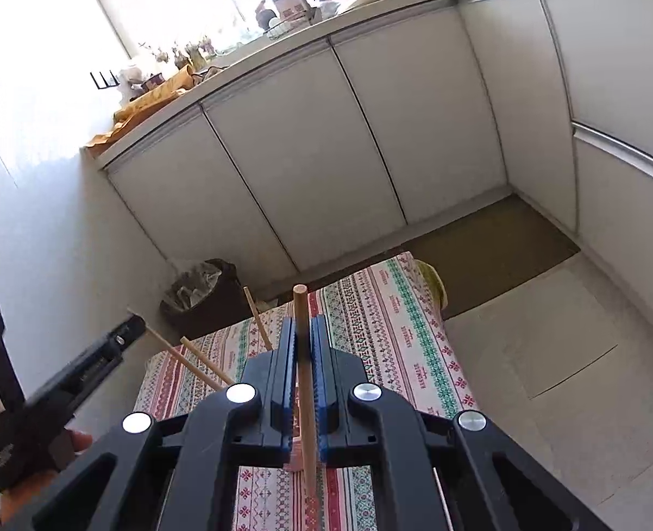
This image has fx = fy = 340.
depth at the brown floor mat located at (x=489, y=251) ... 37.5 inches
depth at point (x=104, y=181) ... 34.3 inches
depth at point (x=373, y=24) ... 28.5 inches
